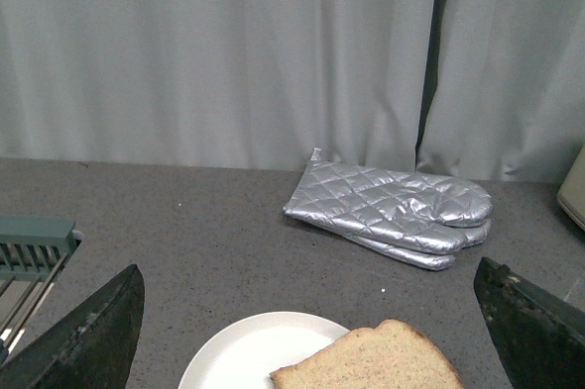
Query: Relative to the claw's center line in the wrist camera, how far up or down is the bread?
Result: 22.1 cm down relative to the gripper axis.
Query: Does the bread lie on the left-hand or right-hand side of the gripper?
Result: Right, no doubt.
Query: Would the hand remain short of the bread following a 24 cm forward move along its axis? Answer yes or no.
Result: no
